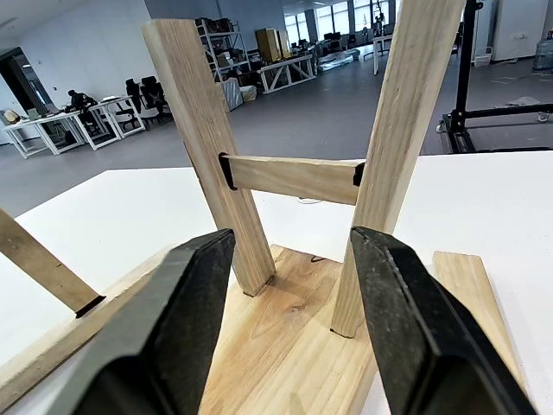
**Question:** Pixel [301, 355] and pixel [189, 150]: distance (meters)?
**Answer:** 0.163m

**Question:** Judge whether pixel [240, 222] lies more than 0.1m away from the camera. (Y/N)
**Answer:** Y

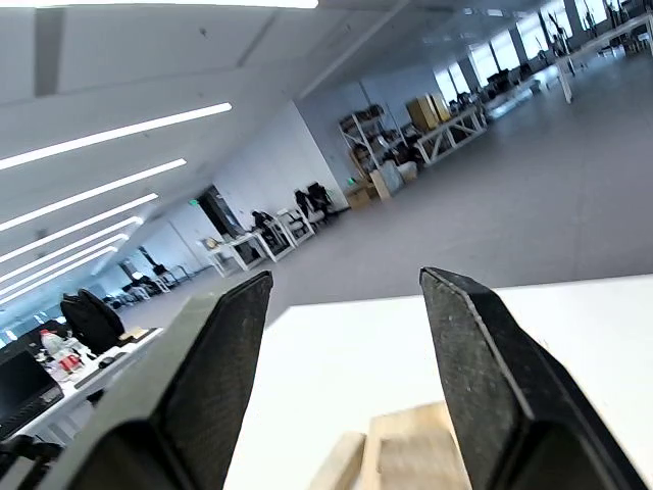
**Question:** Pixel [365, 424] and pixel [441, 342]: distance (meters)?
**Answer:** 0.341m

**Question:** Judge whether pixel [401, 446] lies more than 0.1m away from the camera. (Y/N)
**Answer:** Y

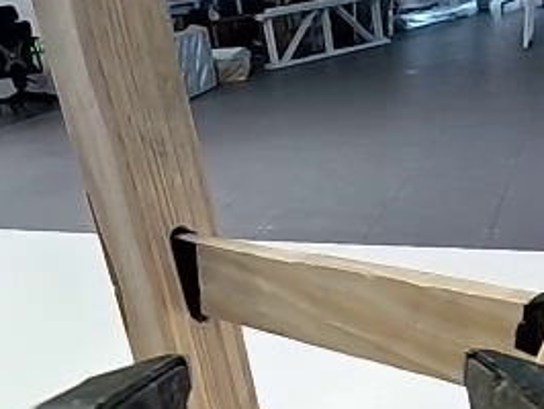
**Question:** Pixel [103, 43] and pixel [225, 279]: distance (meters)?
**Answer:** 0.068m

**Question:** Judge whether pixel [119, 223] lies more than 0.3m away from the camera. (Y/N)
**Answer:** N

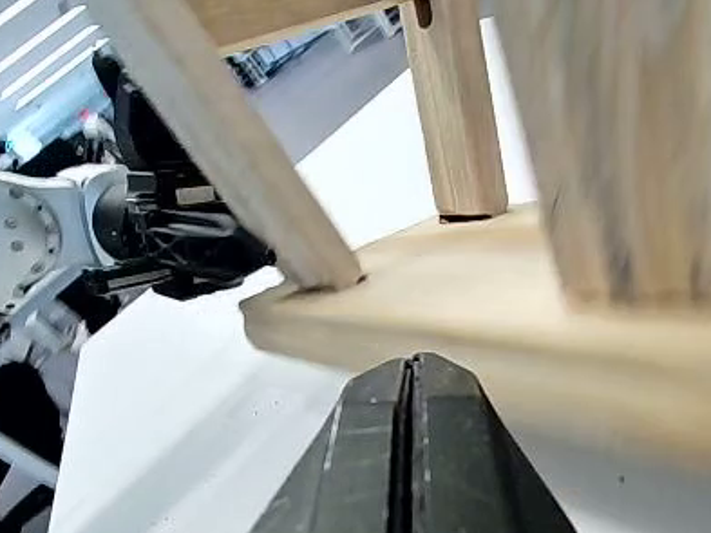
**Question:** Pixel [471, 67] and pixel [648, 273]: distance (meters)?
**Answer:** 0.153m

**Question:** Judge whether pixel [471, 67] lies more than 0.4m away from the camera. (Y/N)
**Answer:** N

